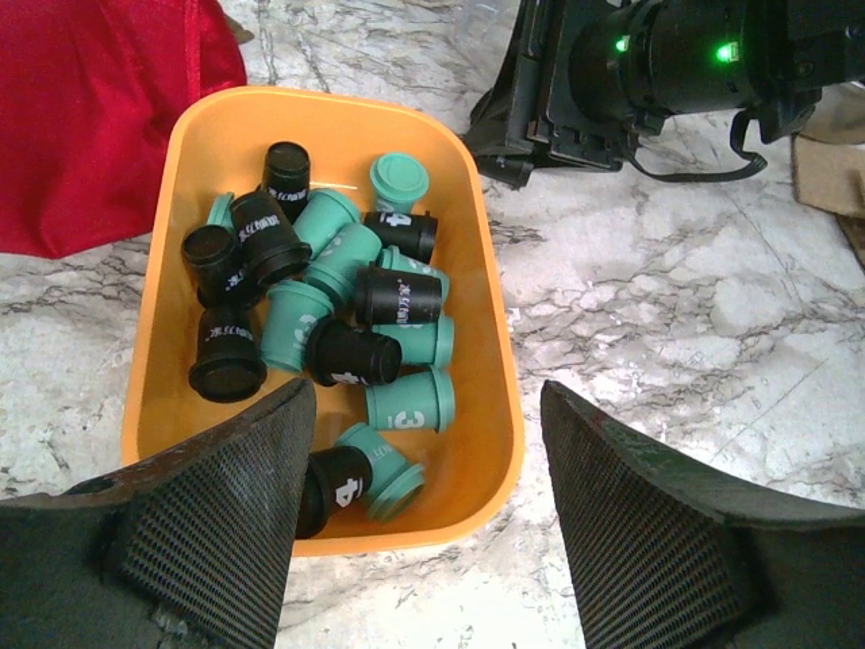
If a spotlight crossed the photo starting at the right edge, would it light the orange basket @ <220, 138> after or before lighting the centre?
after
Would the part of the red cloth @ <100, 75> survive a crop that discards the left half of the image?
no
